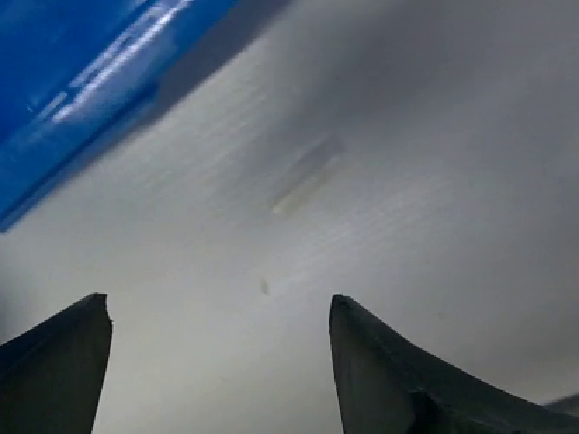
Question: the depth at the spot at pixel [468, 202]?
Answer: The spot at pixel [468, 202] lies at roughly 0.204 meters from the camera.

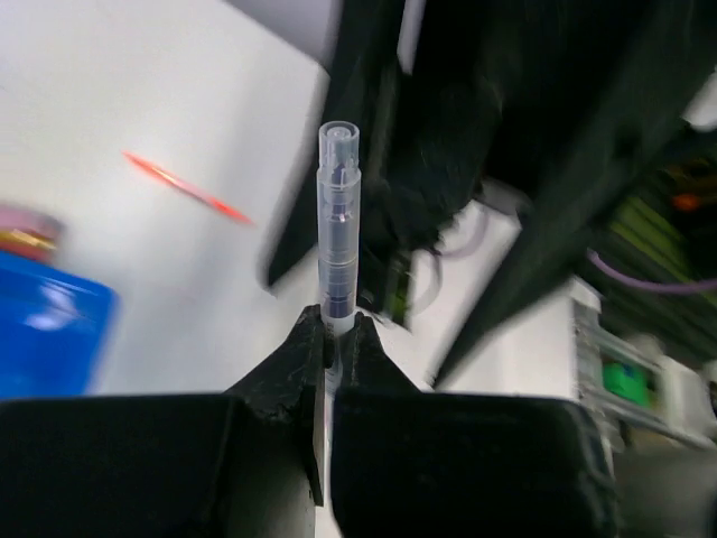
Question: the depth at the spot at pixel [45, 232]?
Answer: The spot at pixel [45, 232] lies at roughly 0.352 meters from the camera.

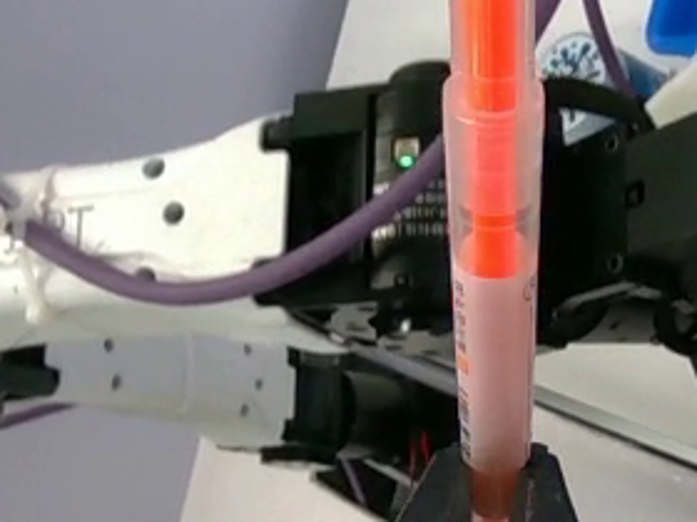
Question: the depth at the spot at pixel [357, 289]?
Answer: The spot at pixel [357, 289] lies at roughly 0.277 meters from the camera.

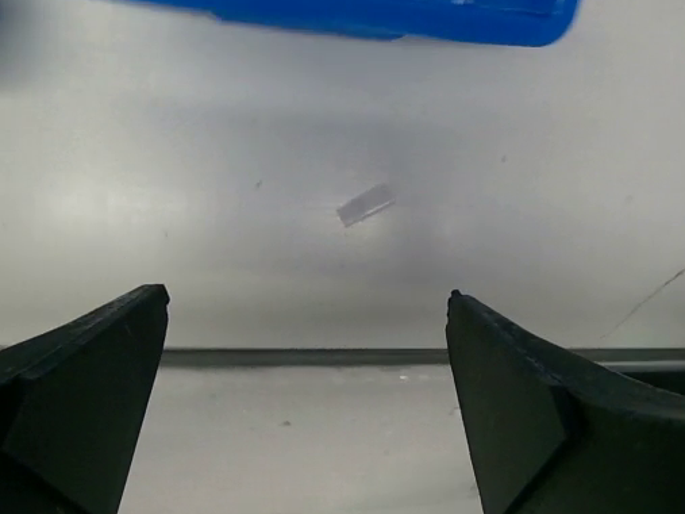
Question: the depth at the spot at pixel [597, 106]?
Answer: The spot at pixel [597, 106] lies at roughly 0.318 meters from the camera.

